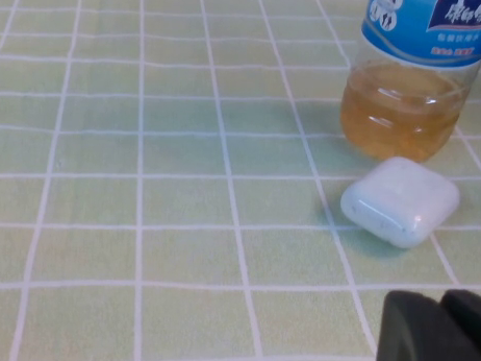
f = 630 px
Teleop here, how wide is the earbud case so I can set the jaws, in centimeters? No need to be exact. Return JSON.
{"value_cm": 4}
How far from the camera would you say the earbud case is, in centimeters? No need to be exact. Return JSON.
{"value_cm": 29}
